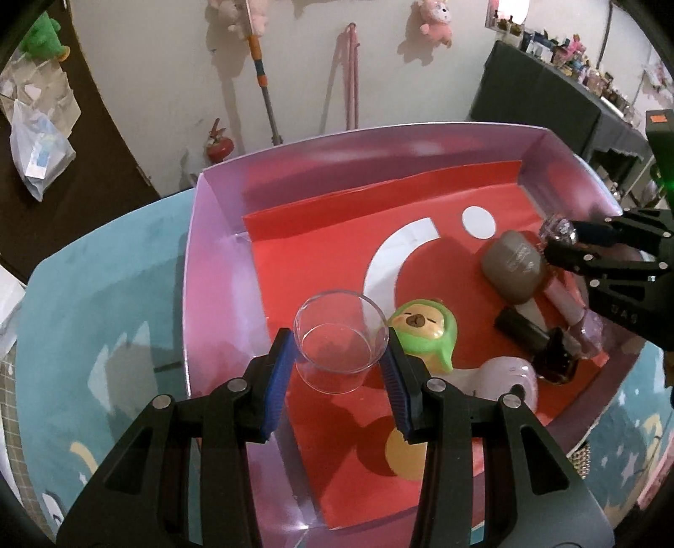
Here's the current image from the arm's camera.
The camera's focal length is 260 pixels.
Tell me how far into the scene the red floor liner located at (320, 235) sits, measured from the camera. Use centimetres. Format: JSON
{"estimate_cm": 18.8}
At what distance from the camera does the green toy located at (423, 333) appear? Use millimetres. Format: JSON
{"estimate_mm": 120}
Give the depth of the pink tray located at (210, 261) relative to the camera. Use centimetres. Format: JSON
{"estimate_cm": 12.8}
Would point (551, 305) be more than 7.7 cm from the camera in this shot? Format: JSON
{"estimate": true}
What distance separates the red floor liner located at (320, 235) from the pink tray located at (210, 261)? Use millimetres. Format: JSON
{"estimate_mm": 84}
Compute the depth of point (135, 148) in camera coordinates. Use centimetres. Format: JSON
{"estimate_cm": 84.5}
